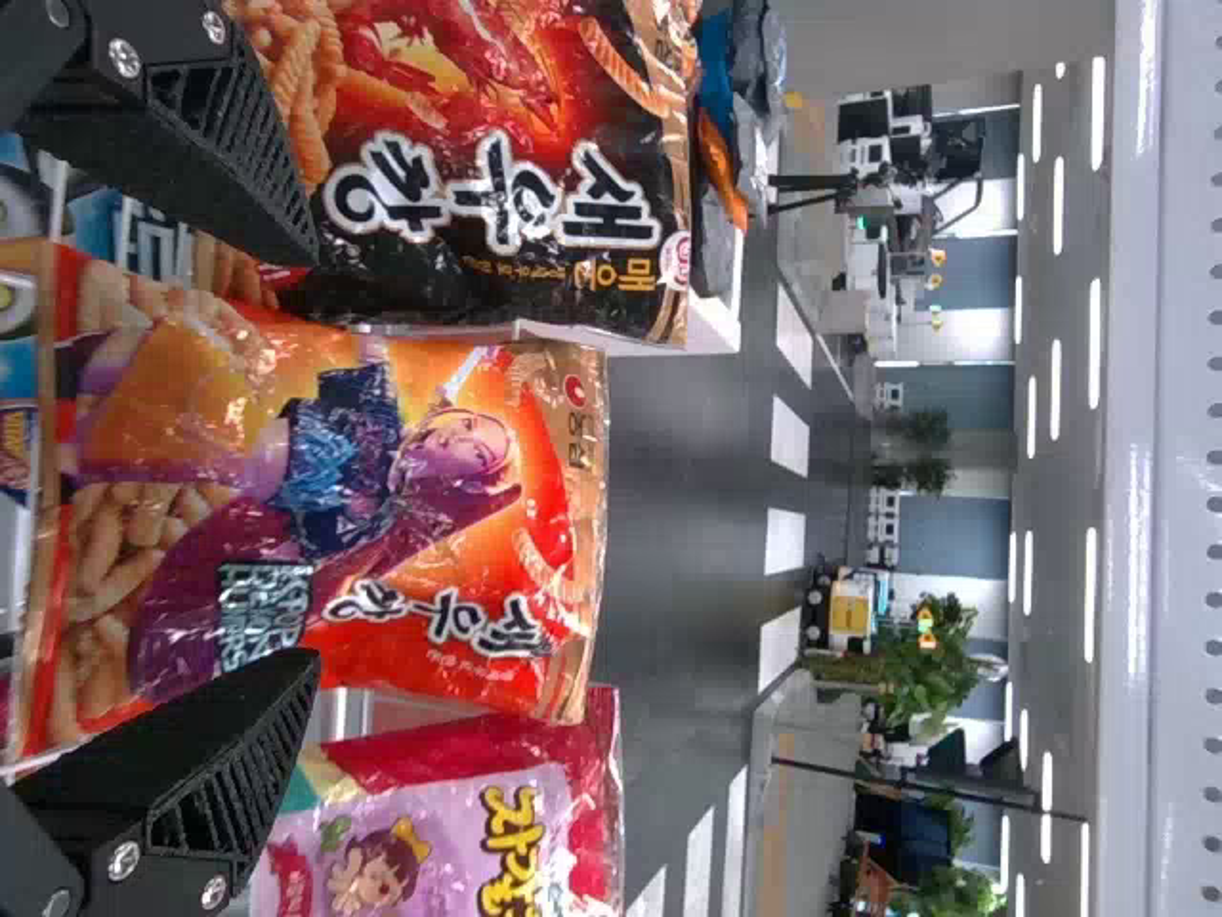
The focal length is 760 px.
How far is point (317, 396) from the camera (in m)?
0.272
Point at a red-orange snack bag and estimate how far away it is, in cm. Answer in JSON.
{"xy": [270, 482], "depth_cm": 26.7}
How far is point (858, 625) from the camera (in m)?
6.847
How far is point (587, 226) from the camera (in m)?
0.309
